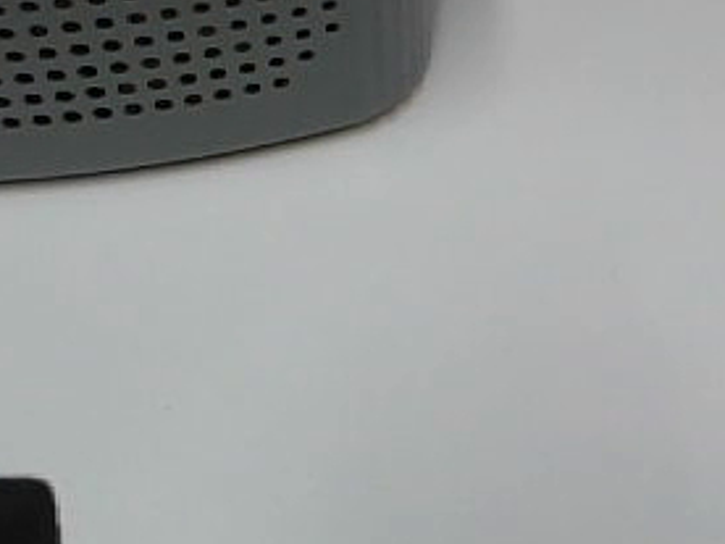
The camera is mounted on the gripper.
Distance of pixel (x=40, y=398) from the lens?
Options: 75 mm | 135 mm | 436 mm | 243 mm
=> 436 mm
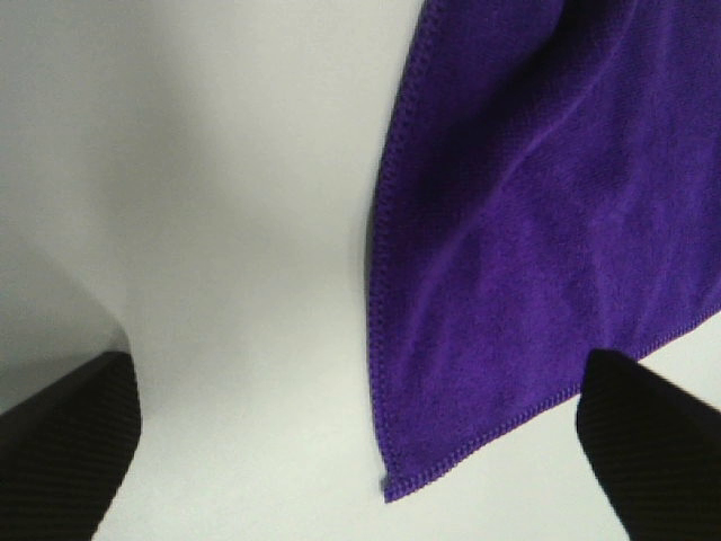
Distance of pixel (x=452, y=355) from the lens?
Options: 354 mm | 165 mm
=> 165 mm
